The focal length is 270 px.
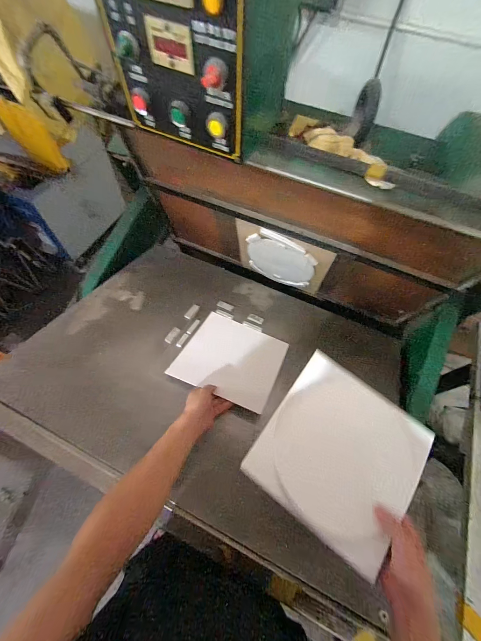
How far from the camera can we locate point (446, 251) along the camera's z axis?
0.645m

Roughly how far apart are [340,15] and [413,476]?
1928 millimetres

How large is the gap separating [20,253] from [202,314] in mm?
1412

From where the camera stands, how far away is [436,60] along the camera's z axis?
1301 millimetres

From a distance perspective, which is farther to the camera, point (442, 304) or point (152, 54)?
point (442, 304)

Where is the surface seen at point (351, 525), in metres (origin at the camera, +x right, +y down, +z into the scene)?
(0.181, 0.335, 0.434)

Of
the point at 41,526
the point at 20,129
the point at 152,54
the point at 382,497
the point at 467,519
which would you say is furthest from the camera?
the point at 20,129

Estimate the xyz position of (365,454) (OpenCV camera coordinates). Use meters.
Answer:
(0.224, 0.240, 0.476)

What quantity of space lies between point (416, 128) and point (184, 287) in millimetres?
1652

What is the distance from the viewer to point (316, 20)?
4.275 feet

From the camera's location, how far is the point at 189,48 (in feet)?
0.986

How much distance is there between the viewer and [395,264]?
2.419 ft

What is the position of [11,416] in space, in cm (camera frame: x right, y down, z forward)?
(-49.8, 20.9, 57.8)

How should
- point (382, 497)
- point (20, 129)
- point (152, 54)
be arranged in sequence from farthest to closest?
point (20, 129), point (382, 497), point (152, 54)

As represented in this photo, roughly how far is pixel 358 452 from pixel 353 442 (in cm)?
1.9

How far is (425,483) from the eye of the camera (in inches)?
27.87

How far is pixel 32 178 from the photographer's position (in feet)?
4.565

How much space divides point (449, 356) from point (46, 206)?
231.3cm

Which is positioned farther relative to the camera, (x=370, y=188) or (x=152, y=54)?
(x=370, y=188)

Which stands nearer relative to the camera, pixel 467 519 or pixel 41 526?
pixel 467 519

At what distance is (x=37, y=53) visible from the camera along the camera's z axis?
1.716 feet

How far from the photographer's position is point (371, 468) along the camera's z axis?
46.7cm

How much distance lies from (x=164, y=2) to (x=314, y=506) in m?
0.690
